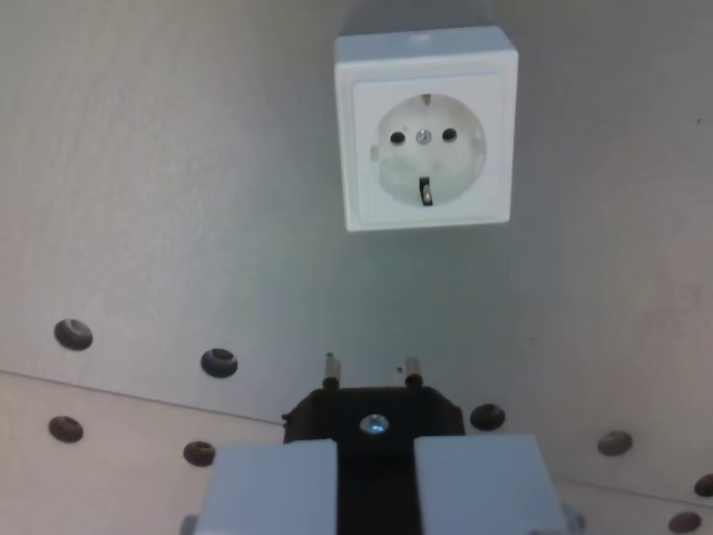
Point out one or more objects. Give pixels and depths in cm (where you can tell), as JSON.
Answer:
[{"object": "grey metal plate", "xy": [167, 201], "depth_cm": 29.6}, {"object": "black plug", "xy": [373, 415]}]

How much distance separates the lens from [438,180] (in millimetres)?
251

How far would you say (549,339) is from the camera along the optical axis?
1.077ft

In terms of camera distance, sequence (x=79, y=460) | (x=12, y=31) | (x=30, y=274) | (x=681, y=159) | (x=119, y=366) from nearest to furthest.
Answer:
(x=12, y=31) → (x=681, y=159) → (x=30, y=274) → (x=119, y=366) → (x=79, y=460)

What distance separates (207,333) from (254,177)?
8.5 centimetres

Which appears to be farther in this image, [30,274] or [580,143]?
[30,274]

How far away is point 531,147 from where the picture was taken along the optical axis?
0.284 m

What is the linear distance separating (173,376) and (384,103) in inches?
7.44

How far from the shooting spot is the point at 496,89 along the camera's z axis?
0.728ft

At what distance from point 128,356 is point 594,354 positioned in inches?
9.02

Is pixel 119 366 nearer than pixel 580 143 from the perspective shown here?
No

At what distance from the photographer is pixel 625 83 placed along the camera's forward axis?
0.271 meters

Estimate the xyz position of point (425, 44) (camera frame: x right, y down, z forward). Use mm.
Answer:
(23, -81, 238)

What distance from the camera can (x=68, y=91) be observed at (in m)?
0.275

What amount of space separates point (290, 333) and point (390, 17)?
152mm

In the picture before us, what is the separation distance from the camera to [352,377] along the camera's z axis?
34.0cm

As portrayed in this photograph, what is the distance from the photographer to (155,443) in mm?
361

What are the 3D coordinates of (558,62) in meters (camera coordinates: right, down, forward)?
(0.078, -0.083, 0.268)
